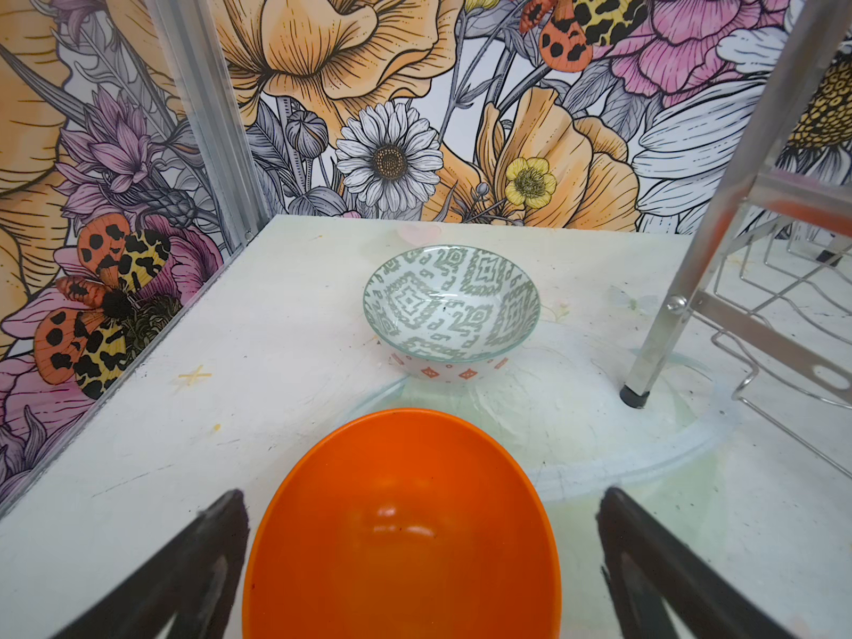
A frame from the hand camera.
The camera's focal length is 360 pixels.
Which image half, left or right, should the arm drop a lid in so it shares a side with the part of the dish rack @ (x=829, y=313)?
Right.
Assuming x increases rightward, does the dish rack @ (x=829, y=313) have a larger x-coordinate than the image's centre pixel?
Yes.
